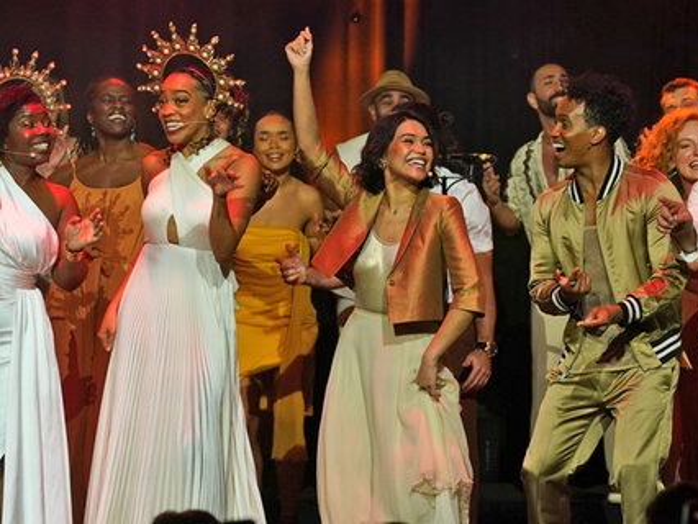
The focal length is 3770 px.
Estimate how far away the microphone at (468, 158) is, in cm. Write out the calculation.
Edges: (445, 156), (497, 158)
Physical size across the view ~ 26.9 cm
Apparent size = sqrt((497 - 445)**2 + (158 - 156)**2) = 52 px
Distance = focal length * physical size / apparent size = 3770 * 26.9 / 52 = 1950.2 cm
